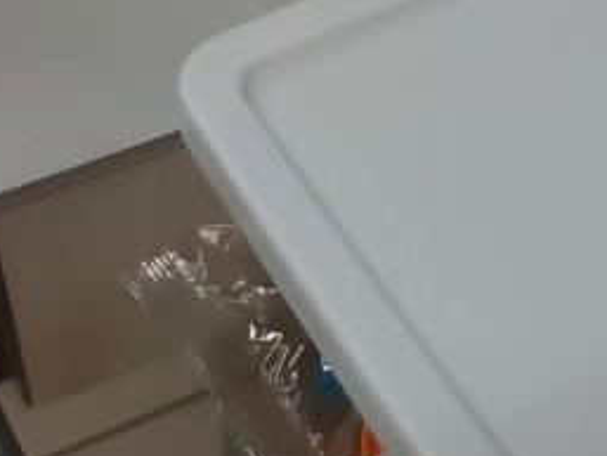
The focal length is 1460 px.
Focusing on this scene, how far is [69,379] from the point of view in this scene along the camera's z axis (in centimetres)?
37.9

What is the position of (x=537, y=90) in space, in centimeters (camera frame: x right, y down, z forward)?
(5.3, -3.1, 34.9)

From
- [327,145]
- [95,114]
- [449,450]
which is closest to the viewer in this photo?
[449,450]

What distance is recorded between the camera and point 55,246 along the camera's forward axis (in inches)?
13.98

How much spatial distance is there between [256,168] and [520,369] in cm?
7.6

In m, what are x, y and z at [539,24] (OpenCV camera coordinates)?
(0.056, -0.048, 0.364)

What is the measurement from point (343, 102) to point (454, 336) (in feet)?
0.234

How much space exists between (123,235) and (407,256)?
0.261 feet

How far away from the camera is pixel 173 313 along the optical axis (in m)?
0.365

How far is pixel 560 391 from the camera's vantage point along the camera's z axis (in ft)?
0.959

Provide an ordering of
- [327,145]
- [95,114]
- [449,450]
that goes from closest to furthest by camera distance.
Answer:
1. [449,450]
2. [327,145]
3. [95,114]

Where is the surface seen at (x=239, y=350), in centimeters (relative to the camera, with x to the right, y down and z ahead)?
(-1.5, 3.0, 35.6)

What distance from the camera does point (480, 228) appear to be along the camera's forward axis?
0.321m

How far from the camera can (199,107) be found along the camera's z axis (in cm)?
34.2

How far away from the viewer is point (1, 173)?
2.332ft

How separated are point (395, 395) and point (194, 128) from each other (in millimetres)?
88

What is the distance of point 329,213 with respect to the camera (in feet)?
1.056

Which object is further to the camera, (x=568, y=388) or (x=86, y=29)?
(x=86, y=29)

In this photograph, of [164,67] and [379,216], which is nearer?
[379,216]

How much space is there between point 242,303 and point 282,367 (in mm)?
20

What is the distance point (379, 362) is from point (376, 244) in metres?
0.032

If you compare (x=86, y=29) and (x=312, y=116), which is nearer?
(x=312, y=116)

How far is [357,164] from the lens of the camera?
1.091ft
